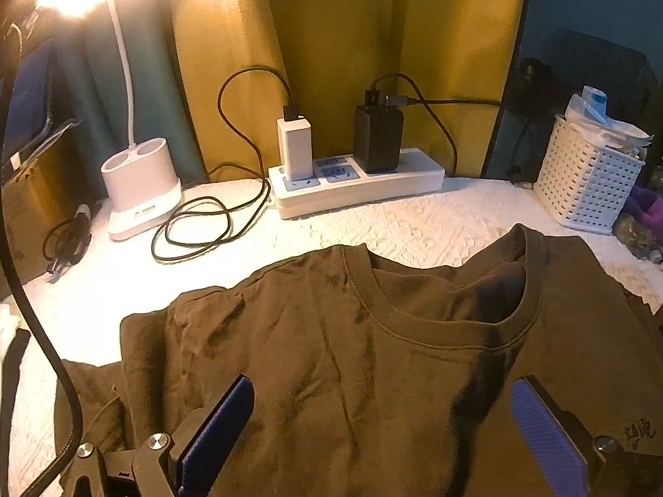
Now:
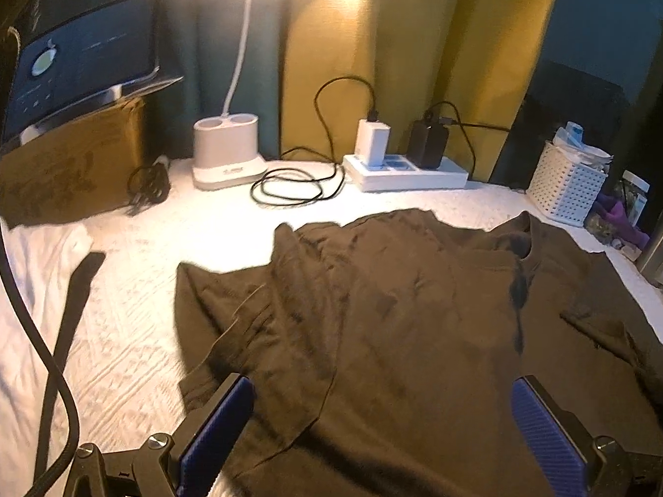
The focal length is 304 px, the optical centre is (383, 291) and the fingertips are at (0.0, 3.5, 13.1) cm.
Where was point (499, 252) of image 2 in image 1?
[454, 323]
